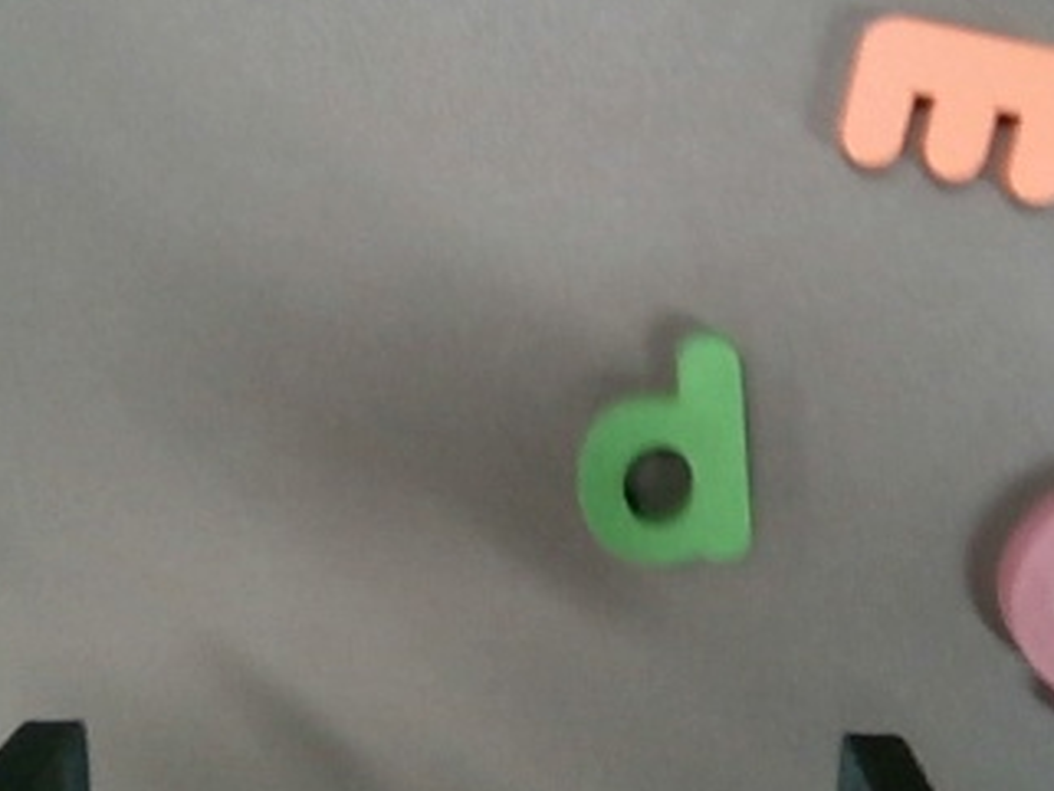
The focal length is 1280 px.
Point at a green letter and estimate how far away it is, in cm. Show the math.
Location: (701, 428)
Edges: (583, 453), (744, 444)
Size in the image = √((744 - 583)² + (453 - 444)²) = 161 px
Physical size ≈ 2.3 cm
Depth = focal length × physical size / size in the image = 1280 × 2.3 / 161 = 18.3 cm
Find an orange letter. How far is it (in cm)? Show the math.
Location: (976, 77)
Edges: (950, 183), (984, 33)
Size in the image = √((984 - 950)² + (183 - 33)²) = 154 px
Physical size ≈ 2.1 cm
Depth = focal length × physical size / size in the image = 1280 × 2.1 / 154 = 17.5 cm
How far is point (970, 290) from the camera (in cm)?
18.3
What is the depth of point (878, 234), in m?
0.183
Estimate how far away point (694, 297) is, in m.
0.186
